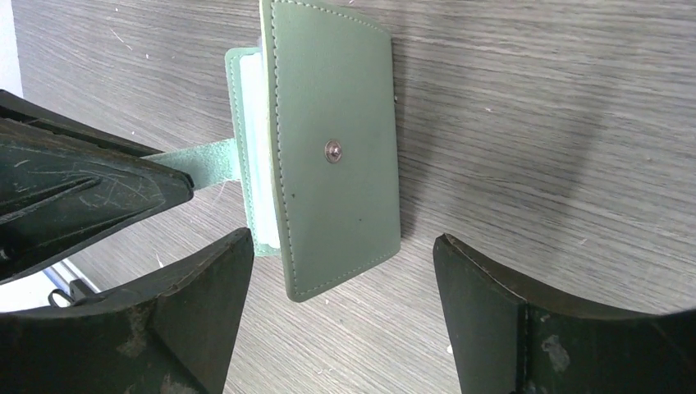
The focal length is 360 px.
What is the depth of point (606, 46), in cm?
12.6
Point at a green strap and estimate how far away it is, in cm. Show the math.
Pixel: (208, 162)
Opposite edges: (189, 149), (198, 189)
Span in the image = √((198 - 189)² + (189 - 149)²) = 41 px
Actual span ≈ 1.9 cm
Depth = focal length × actual span / span in the image = 360 × 1.9 / 41 = 16.7 cm
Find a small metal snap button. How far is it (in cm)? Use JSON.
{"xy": [331, 149], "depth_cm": 13.6}
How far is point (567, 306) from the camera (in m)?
0.071
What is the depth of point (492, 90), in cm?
14.9
